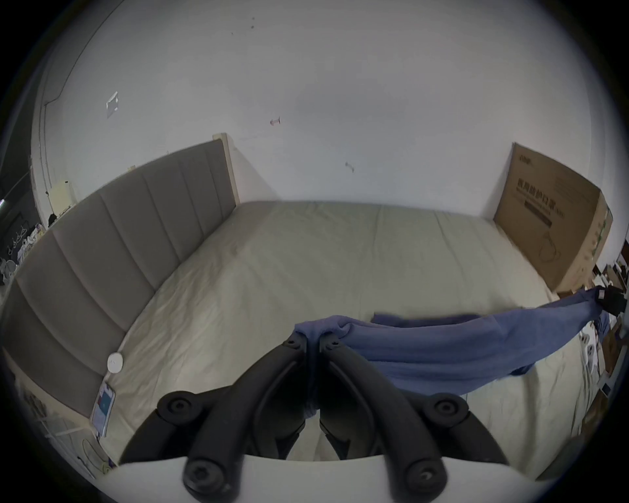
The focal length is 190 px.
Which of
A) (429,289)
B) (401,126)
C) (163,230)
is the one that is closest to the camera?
(429,289)

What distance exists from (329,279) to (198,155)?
67.8 centimetres

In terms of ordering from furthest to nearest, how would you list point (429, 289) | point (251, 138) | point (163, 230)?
1. point (251, 138)
2. point (163, 230)
3. point (429, 289)

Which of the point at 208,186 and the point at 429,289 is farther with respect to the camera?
the point at 208,186

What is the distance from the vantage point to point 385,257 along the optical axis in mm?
529

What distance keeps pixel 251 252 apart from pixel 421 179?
0.818 metres

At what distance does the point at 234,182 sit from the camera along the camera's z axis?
0.890 m

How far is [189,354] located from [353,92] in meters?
1.019

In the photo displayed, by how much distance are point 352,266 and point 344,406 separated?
1.487 feet

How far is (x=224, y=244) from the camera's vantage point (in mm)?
628

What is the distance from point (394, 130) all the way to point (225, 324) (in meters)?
0.926

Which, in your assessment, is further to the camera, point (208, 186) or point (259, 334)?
point (208, 186)

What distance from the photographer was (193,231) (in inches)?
23.87

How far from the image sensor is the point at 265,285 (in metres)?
0.462

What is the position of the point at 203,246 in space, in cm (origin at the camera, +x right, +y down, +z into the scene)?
(-42.3, -2.2, 62.8)

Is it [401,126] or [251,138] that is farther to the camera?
[251,138]

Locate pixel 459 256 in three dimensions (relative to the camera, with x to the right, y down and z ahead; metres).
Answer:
(0.497, 0.014, 0.518)

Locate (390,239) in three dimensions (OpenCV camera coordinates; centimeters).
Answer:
(25.9, -4.5, 60.8)

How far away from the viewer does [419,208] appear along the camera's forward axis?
81.9 centimetres

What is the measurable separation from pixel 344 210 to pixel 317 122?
41.5cm

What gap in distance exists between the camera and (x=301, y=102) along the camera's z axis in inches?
24.94

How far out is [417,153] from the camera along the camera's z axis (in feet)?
2.260

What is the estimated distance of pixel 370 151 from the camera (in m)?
0.731
